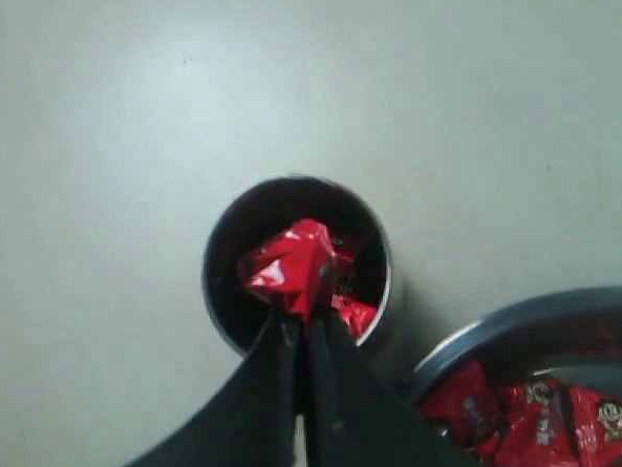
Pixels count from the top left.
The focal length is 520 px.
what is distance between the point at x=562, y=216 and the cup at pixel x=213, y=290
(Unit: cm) Approximately 16.2 cm.
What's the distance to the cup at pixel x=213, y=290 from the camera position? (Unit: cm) Around 17.7 cm.
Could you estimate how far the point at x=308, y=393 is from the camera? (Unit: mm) Depth: 100 mm.
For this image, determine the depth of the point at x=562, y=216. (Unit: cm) The depth is 23.7 cm.
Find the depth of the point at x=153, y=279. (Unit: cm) About 26.5 cm from the camera.
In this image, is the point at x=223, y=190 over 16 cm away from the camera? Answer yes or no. yes
